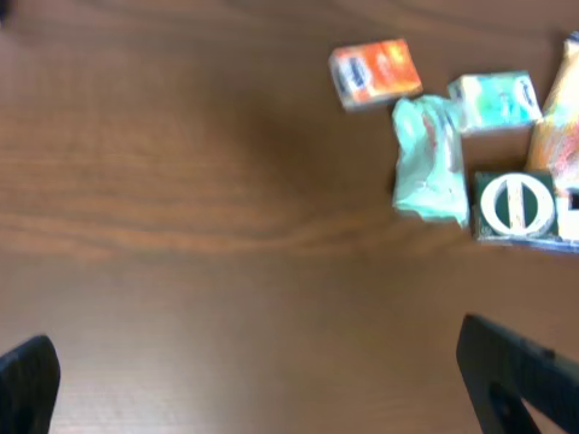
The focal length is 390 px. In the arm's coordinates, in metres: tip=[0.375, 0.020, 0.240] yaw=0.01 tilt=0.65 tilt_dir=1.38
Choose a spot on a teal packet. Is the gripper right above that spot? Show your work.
Teal packet: pixel (431, 187)
Going straight down, the gripper lands at: (205, 315)
Error right in the image: about 0.197 m
Error up in the image: about 0.112 m
Image right, in the arm's axes = (cos(yaw), sin(yaw)) = (cos(0.01), sin(0.01)) = (1.000, 0.010)
Image up, in the arm's axes = (-sin(yaw), cos(yaw)) = (-0.010, 1.000)
Move = error right * image right + error up * image up = 0.197 * (1.000, 0.010) + 0.112 * (-0.010, 1.000) = (0.196, 0.114) m
Goal = tip + move = (0.375, 0.020) + (0.196, 0.114) = (0.571, 0.134) m
Length of the move = sqrt(0.196^2 + 0.114^2) = 0.227 m
Lined up (within 0.02 m)? 0.227 >= 0.02, so no
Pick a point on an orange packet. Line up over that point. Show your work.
Orange packet: pixel (372, 68)
Going straight down, the gripper lands at: (205, 315)
Error right in the image: about 0.150 m
Error up in the image: about 0.228 m
Image right, in the arm's axes = (cos(yaw), sin(yaw)) = (cos(0.01), sin(0.01)) = (1.000, 0.010)
Image up, in the arm's axes = (-sin(yaw), cos(yaw)) = (-0.010, 1.000)
Move = error right * image right + error up * image up = 0.150 * (1.000, 0.010) + 0.228 * (-0.010, 1.000) = (0.148, 0.230) m
Goal = tip + move = (0.375, 0.020) + (0.148, 0.230) = (0.523, 0.250) m
Length of the move = sqrt(0.148^2 + 0.230^2) = 0.274 m
Lined up already (within 0.02 m)? 0.274 >= 0.02, so no
